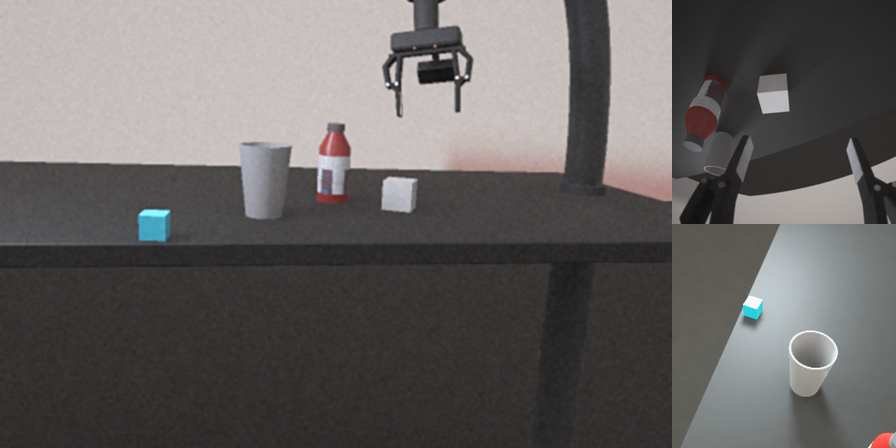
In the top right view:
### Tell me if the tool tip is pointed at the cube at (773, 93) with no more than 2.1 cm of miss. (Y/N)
N.

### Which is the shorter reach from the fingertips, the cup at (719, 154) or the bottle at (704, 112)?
The bottle.

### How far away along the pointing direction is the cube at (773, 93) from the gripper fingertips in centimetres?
Around 10.6 cm.

